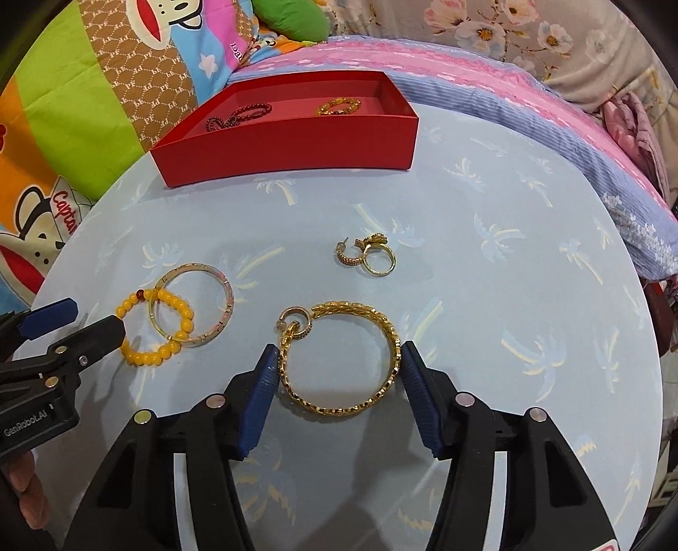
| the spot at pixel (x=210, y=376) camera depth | 11.9 cm |
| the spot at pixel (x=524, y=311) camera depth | 13.2 cm |
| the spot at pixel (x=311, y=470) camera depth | 9.5 cm |
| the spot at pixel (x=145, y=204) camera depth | 20.6 cm |
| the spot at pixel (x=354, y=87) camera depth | 32.1 cm |
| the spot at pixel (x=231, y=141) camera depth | 18.0 cm |
